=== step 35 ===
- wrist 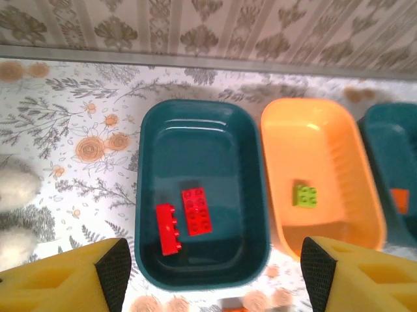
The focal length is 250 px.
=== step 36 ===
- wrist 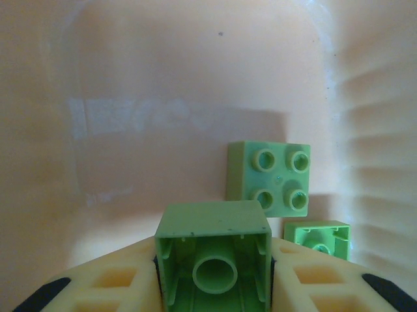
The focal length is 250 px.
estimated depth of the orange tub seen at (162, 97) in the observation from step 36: 11.3 cm.
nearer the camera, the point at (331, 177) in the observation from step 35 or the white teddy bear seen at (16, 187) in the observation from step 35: The white teddy bear seen at (16, 187) in the observation from step 35.
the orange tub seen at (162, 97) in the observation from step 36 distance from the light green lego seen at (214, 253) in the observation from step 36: 7.1 cm.
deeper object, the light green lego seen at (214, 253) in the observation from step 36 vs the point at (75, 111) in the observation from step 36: The point at (75, 111) in the observation from step 36.
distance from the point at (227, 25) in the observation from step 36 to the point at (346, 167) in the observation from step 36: 9.5 cm.
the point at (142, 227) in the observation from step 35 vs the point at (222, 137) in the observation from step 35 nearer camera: The point at (142, 227) in the observation from step 35.
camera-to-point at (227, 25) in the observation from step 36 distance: 11.9 cm.
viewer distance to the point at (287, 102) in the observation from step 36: 12.8 cm.
